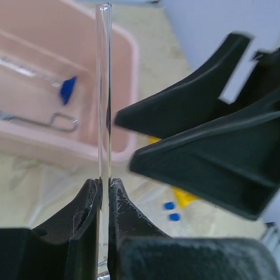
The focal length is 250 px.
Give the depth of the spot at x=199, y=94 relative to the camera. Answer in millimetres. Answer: 190 mm.
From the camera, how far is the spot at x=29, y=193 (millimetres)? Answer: 359 mm.
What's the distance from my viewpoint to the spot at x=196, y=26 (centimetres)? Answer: 72.0 cm.
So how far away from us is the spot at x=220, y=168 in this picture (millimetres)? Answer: 145 mm.
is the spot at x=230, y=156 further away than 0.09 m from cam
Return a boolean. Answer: True
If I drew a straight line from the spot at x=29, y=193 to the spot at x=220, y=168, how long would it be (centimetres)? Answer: 30.6 cm.
